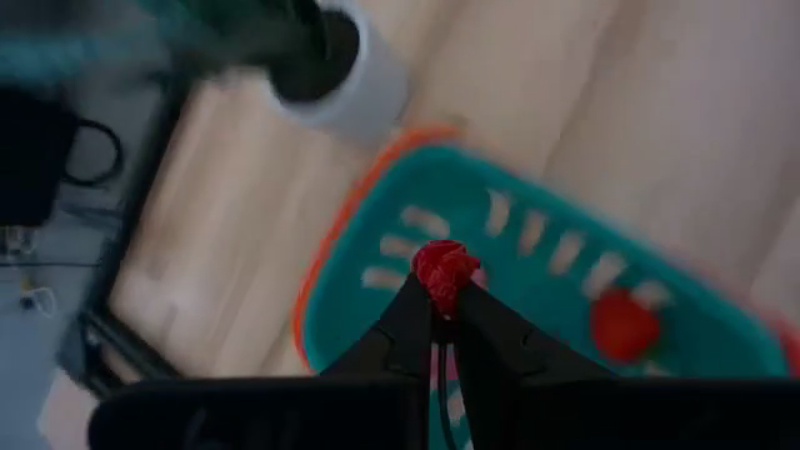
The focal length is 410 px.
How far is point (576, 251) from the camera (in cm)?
27.4
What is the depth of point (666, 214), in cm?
25.7
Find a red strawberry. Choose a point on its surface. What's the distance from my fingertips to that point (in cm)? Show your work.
Where the fingertips would meet: at (440, 299), depth: about 11.0 cm
Red strawberry: at (626, 326), depth: about 23.8 cm
Forward = object depth - fingertip depth = 23.8 - 11.0 = 12.8 cm
Right of the fingertips: about 12.3 cm
Down from the fingertips: about 3.9 cm
Straight-line distance = sqrt(forward^2 + right^2 + down^2) = sqrt(12.8^2 + 12.3^2 + 3.9^2) = 18.2 cm
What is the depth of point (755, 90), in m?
0.245
